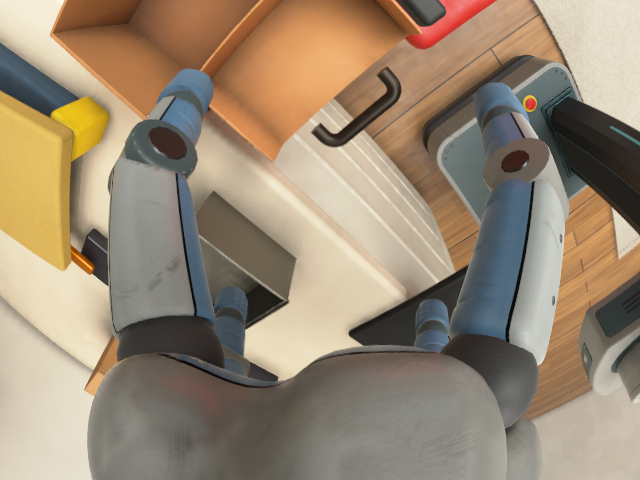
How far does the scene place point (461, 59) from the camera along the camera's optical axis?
2.630 ft

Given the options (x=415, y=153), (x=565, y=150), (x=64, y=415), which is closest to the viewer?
(x=64, y=415)

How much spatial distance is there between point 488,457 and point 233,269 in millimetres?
329

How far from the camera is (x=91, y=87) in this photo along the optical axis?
0.700 ft

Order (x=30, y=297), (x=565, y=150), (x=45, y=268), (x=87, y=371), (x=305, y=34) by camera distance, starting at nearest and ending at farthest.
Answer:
1. (x=305, y=34)
2. (x=45, y=268)
3. (x=30, y=297)
4. (x=87, y=371)
5. (x=565, y=150)

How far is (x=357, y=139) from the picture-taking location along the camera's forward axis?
28.71 inches

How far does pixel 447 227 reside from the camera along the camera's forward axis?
3.915 ft

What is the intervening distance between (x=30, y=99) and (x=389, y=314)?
1.526 feet

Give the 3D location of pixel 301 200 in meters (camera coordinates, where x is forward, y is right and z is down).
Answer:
(0.287, -0.017, -0.037)

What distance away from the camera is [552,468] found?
2.07m

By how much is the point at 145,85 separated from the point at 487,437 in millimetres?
225

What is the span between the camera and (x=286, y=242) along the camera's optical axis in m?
0.31

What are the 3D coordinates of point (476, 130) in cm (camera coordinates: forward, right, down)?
(71.0, 41.5, -29.1)

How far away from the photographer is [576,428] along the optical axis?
216.8cm

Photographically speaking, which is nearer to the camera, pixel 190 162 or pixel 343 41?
pixel 190 162

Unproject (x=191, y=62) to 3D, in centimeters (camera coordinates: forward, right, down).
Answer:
(20.3, -10.2, -14.2)

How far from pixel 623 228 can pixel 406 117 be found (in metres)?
1.36

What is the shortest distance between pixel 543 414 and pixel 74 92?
14.540 ft

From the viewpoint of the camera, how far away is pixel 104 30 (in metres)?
0.15

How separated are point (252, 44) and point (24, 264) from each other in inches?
22.82

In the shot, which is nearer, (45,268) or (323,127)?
(323,127)

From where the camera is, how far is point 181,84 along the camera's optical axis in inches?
3.83

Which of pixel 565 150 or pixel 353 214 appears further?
pixel 565 150
